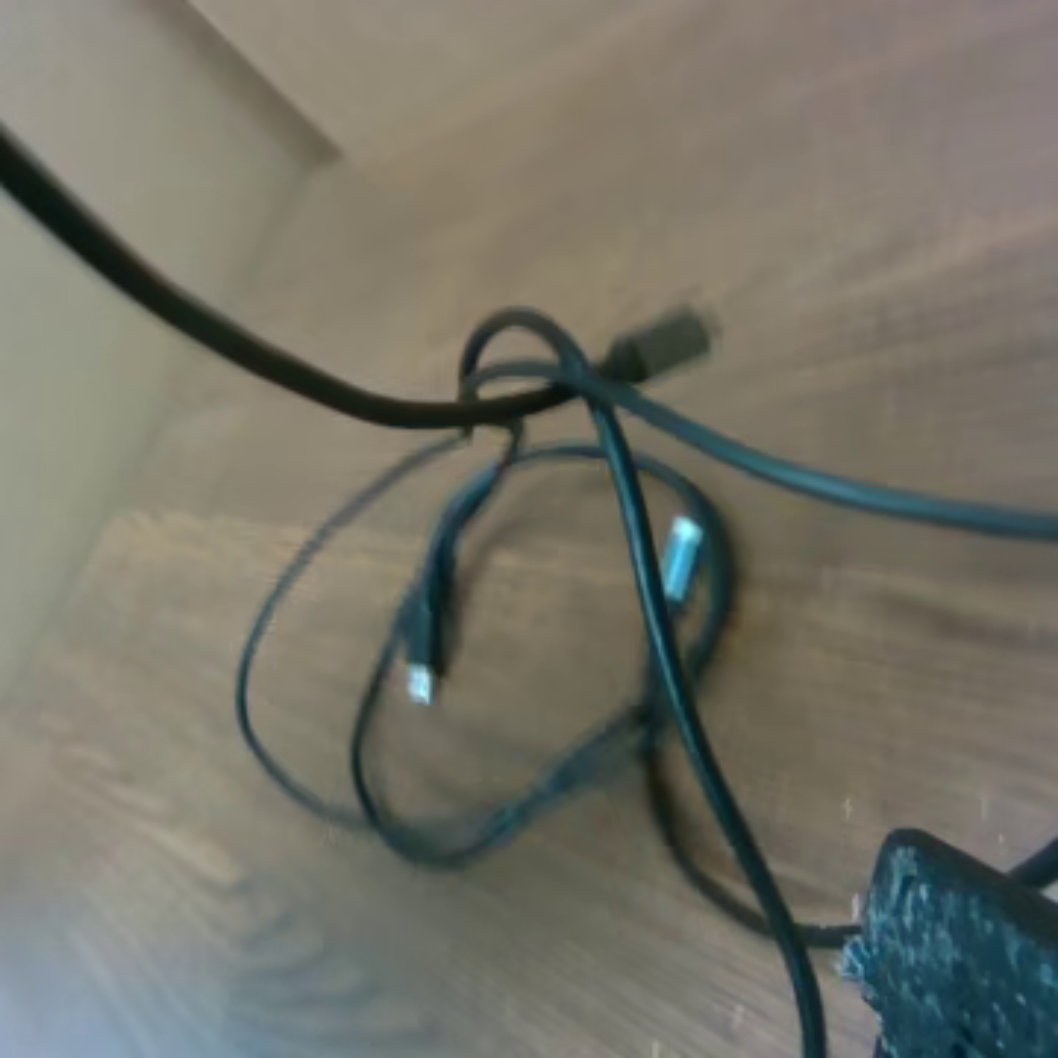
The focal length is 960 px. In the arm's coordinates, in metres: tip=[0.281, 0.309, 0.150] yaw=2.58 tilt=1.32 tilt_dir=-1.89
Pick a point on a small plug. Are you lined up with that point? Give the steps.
Small plug: pixel (662, 342)
Spot straight below the gripper: below the picture
Gap right in the picture ~ -0.012 m
Gap up in the picture ~ 0.274 m
Picture right, in the arm's axes = (cos(yaw), sin(yaw)) = (cos(2.58), sin(2.58)) = (-0.846, 0.533)
Picture up, in the arm's axes = (-sin(yaw), cos(yaw)) = (-0.533, -0.846)
Move = gap right * picture right + gap up * picture up = -0.012 * (-0.846, 0.533) + 0.274 * (-0.533, -0.846) = (-0.136, -0.238) m
Goal = tip + move = (0.281, 0.309) + (-0.136, -0.238) = (0.145, 0.071) m
Length of the move = sqrt((-0.136)**2 + (-0.238)**2) = 0.274 m
Lined up (within 0.02 m)? 0.274 >= 0.02, so no
